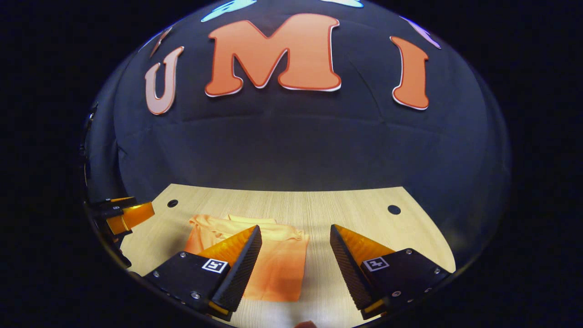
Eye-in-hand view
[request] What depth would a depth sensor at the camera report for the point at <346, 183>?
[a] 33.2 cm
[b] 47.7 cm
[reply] b
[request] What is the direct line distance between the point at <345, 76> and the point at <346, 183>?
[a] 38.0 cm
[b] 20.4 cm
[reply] a
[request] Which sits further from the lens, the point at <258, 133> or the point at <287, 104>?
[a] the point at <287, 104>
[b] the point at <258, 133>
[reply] b
